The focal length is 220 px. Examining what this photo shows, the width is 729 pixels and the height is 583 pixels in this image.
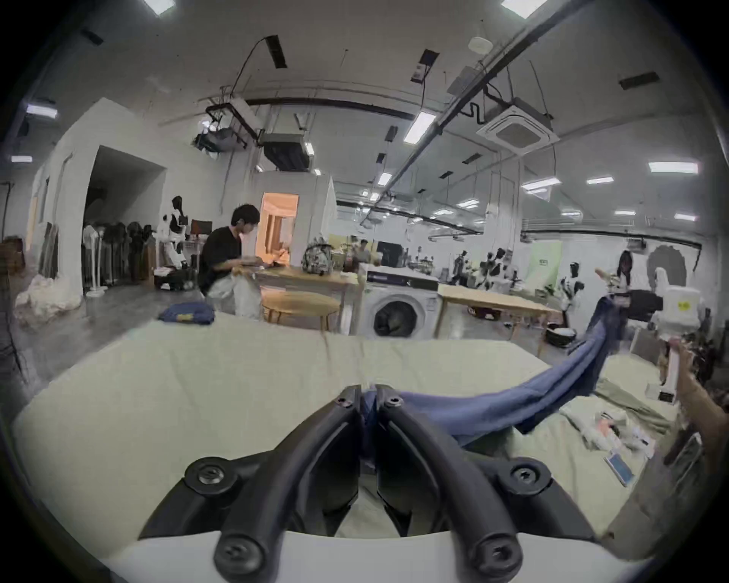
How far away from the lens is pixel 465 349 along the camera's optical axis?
101.6 cm

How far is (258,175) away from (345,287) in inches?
242.83

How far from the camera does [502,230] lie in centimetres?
587.4

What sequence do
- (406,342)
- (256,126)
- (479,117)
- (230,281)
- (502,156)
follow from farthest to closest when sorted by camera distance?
(502,156) > (256,126) > (479,117) > (230,281) > (406,342)

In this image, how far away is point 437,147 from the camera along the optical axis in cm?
646.0

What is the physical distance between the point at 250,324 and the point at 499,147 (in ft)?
26.751

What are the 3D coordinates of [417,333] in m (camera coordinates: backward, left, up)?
(-1.691, -0.419, -0.330)

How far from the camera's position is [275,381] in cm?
56.3

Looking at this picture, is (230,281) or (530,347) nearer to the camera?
(230,281)

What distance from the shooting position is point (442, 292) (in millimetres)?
1746

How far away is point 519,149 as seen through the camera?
2.561 meters

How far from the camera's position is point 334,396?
1.821ft

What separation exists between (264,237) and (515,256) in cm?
807.2

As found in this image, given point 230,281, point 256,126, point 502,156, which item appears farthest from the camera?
point 502,156

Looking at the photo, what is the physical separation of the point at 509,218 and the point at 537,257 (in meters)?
2.185

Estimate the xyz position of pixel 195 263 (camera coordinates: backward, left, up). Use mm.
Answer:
(-4275, 4189, 698)

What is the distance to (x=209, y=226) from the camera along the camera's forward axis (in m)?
4.384

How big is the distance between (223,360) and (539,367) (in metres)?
1.381

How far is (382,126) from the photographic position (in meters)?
5.703

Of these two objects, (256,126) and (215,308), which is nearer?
(215,308)

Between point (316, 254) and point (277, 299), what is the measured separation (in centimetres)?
55.2

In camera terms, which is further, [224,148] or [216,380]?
[224,148]

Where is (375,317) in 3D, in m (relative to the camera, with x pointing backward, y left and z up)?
(-1.628, -0.078, -0.192)
